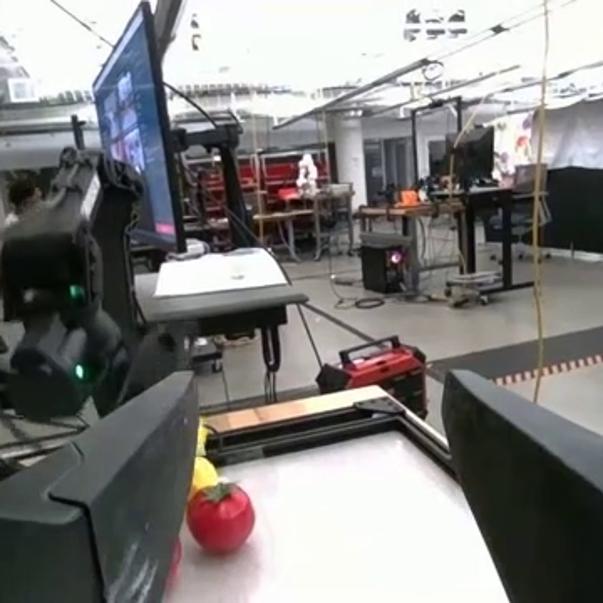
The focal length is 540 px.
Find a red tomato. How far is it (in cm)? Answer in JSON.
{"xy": [221, 508], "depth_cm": 55.0}
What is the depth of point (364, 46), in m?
5.591
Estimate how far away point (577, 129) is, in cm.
545.6
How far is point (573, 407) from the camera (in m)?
2.944
